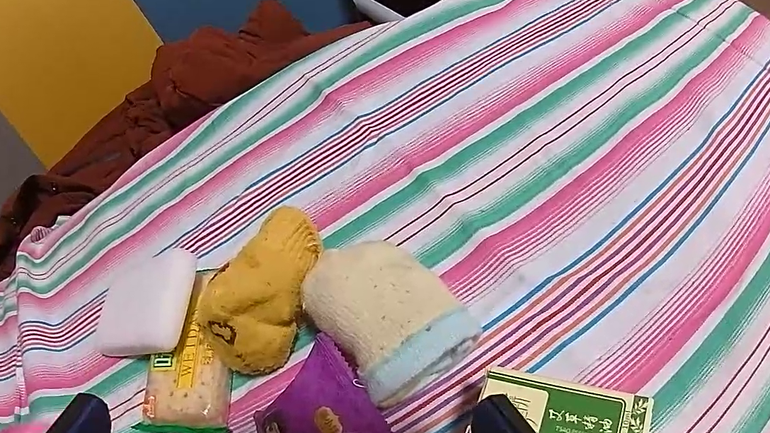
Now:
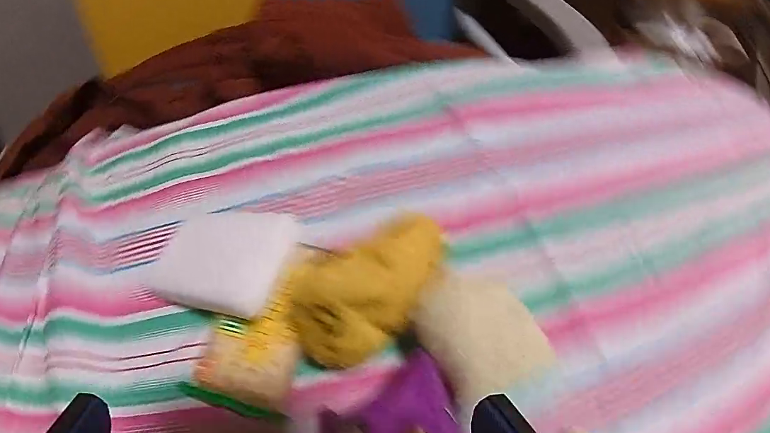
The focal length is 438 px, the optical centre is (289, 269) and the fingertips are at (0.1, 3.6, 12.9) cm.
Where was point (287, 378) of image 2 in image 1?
[219, 393]
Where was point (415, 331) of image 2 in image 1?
[310, 317]
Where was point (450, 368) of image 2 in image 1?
[348, 344]
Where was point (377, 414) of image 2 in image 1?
[287, 404]
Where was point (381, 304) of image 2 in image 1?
[265, 302]
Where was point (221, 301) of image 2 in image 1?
[148, 342]
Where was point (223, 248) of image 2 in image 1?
[139, 296]
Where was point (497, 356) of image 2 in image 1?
[387, 319]
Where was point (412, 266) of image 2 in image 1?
[278, 258]
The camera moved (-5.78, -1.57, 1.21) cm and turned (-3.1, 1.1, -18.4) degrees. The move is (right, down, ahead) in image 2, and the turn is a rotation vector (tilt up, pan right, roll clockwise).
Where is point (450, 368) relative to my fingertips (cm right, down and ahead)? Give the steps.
Match in image 1: (348, 344)
Lens distortion: too large to triangulate
Depth: about 17.4 cm
Right of the camera: about 6.9 cm
Down from the camera: about 4.3 cm
Offset = (right, down, depth) - fingertips = (6.9, 4.3, 17.4) - (0.1, 3.6, 12.9) = (6.8, 0.7, 4.5) cm
Between the fingers? no
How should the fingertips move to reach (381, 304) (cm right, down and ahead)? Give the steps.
Match in image 1: (265, 302)
Lens distortion: small
Without the rotation = (265, 302) rotated by (3.1, -1.1, 18.4) degrees = (251, 268)
Shift in x = 251 - 381 = -130 px
Pixels from centre = 251 - 289 = -38 px
Depth = (focal length * move right - pixels from centre * move ahead) / shift = (438 * (-5.78) - (-38) * 1.21) / (-130) = (-2531.64 - (-45.98)) / (-130) = -2485.66 / (-130) = 19.1 cm
Right of the camera = (x - centre x) * depth / focal length = (381 - 289) * 19.1 / 438 = 4.0 cm
Down from the camera = (y - centre y) * depth / focal length = (304 - 269) * 19.1 / 438 = 1.5 cm
Offset = (right, down, depth) - fingertips = (4.0, 1.5, 19.1) - (0.1, 3.6, 12.9) = (3.9, -2.1, 6.2) cm
Between the fingers? no
